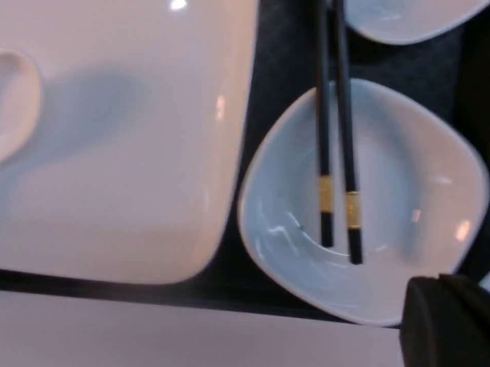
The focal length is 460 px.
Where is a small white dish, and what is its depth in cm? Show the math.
Pixel: (423, 175)
Edge pixels: (300, 297), (422, 107)
Size in pixels = sqrt((422 - 300)**2 + (297 - 107)**2) = 226 px
Physical size ~ 12.7 cm
Distance from the camera = focal length * physical size / size in pixels = 460 * 12.7 / 226 = 25.8 cm
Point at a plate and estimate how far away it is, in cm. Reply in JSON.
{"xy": [103, 208], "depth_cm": 27.7}
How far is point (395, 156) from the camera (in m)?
0.28
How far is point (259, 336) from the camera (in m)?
0.30
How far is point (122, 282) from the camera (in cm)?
28.6
